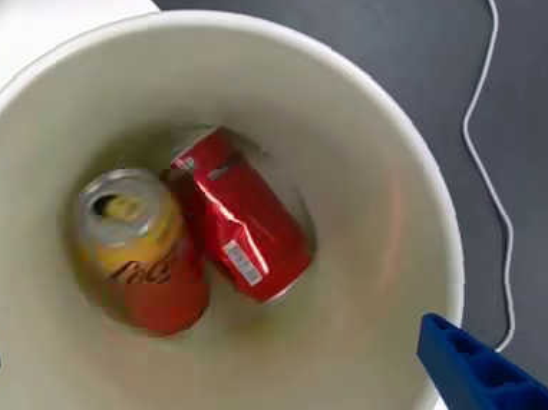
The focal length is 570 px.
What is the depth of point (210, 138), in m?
0.387
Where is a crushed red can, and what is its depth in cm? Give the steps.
Position in the image: (237, 217)
Edge pixels: (184, 149), (289, 287)
Size in pixels = sqrt((289 - 184)^2 + (287 - 149)^2) = 173 px
True size ≈ 11.8 cm
Distance from the camera = focal length * true size / size in pixels = 570 * 11.8 / 173 = 38.9 cm
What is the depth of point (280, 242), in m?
0.385
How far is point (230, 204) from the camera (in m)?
0.380
